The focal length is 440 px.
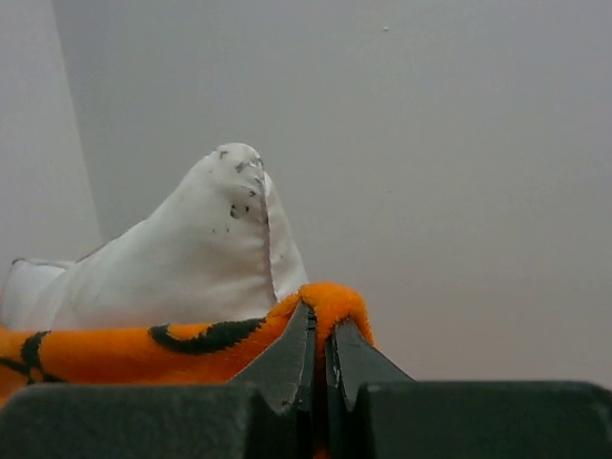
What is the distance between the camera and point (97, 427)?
3.3cm

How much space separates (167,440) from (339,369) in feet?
0.190

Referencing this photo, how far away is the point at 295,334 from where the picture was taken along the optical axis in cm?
10.8

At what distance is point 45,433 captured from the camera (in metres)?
0.032

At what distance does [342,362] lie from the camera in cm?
8.9

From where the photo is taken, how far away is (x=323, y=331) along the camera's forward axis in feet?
0.367

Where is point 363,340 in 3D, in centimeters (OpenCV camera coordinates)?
(1.4, 2.7, 10.4)

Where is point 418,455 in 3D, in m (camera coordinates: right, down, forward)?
(0.008, 0.016, 0.030)

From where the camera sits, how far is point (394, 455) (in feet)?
0.100

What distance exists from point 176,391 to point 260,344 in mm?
118

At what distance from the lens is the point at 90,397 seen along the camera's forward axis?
3.4 centimetres

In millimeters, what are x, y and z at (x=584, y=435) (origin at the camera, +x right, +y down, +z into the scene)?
(20, 15, 30)

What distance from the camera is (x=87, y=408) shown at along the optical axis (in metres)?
0.034

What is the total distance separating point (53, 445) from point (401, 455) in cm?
2.5

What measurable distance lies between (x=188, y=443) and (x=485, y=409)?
0.022 metres

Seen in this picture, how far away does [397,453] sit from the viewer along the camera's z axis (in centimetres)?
3.0
